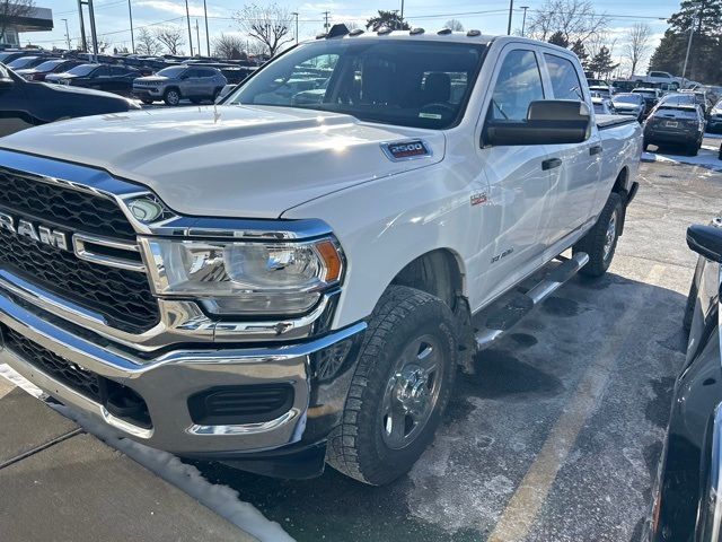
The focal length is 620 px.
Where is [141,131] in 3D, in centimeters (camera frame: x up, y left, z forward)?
(57, 90, 254)

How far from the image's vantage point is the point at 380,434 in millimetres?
2564

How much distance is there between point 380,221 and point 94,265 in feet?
3.40

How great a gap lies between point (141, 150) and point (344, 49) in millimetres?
2062

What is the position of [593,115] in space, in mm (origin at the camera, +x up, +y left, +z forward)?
(1273, -1912, 5062)

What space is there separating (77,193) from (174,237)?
1.53 ft

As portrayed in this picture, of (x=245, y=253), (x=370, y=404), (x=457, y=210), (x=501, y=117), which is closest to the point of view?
(x=245, y=253)

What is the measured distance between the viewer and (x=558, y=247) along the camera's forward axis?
4.73m

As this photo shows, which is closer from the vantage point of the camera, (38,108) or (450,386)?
(450,386)

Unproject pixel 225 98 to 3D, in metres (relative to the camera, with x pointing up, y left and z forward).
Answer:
(1.18, 0.93, 4.21)

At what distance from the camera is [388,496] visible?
2.79m

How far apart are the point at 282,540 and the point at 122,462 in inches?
35.6

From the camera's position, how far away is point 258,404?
2.11 meters

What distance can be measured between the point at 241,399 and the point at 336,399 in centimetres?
35

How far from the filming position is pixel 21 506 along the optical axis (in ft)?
8.34

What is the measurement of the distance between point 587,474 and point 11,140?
301 centimetres

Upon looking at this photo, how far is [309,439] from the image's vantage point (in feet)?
7.29

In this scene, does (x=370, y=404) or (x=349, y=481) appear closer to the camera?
(x=370, y=404)

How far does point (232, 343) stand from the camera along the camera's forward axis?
80.1 inches

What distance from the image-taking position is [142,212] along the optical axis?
6.41 ft

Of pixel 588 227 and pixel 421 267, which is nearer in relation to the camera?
pixel 421 267

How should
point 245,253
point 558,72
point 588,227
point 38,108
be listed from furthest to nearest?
1. point 38,108
2. point 588,227
3. point 558,72
4. point 245,253

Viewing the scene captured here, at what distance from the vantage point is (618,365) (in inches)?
167
